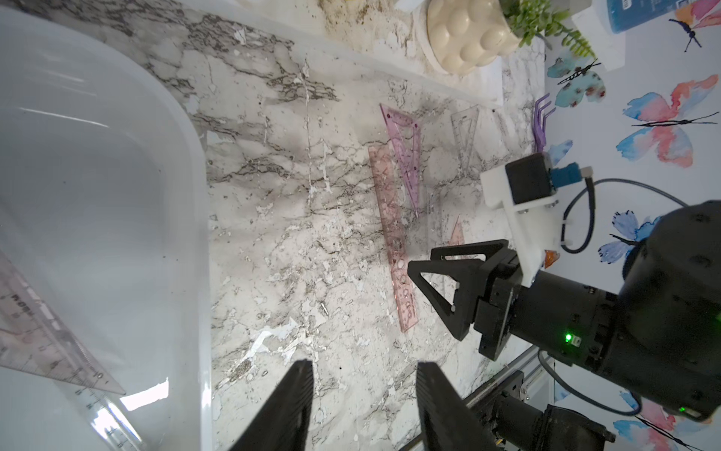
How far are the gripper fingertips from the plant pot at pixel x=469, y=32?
Around 0.331 m, I'd say.
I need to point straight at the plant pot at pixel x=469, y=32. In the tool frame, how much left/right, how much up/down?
The gripper should go 0.116 m right and 0.144 m up.
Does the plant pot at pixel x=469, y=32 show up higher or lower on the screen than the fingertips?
In the camera image, the plant pot at pixel x=469, y=32 appears higher than the fingertips.
